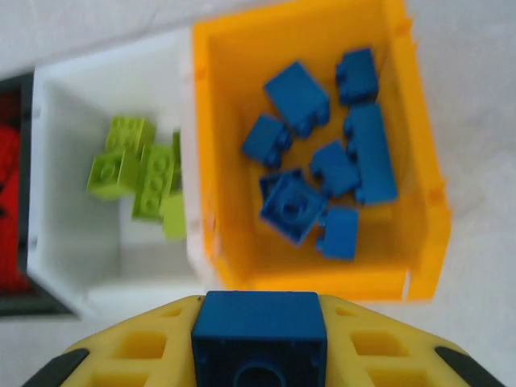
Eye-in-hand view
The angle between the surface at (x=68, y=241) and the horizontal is 89 deg.
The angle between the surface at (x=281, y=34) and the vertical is 4 deg.
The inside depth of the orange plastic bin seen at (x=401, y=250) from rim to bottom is 75 mm.
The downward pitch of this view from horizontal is 74 deg.
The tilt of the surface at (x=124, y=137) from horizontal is 5 deg.
